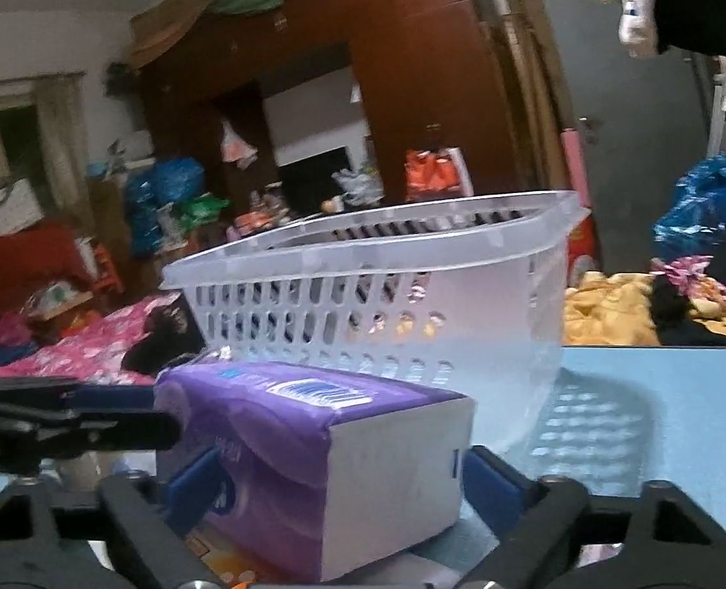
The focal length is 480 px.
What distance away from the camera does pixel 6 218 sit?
2.516 m

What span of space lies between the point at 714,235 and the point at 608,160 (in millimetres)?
1324

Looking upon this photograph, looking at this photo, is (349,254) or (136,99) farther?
(136,99)

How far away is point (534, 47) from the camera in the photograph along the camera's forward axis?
2460 mm

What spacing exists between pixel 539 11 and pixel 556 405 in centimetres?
280.8

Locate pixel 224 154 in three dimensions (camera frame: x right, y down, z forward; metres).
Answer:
(-0.987, -1.021, 3.276)

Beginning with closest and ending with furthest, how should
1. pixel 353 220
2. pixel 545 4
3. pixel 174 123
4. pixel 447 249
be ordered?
pixel 447 249 < pixel 353 220 < pixel 545 4 < pixel 174 123

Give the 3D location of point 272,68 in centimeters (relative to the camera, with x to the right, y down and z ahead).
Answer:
(-56.9, -147.5, 285.0)

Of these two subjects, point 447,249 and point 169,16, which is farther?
point 169,16

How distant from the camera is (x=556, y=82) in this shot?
96.01 inches

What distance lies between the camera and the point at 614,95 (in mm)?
2221

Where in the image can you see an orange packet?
(219, 559)

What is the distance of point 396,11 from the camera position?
2.348 meters

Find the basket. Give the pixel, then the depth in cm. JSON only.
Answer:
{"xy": [387, 293], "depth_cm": 25.7}

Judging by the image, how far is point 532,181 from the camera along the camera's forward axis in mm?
2515

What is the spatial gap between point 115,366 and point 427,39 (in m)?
2.183

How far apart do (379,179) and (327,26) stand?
1.006m

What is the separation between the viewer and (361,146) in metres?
3.300

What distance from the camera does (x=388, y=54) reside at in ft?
8.090
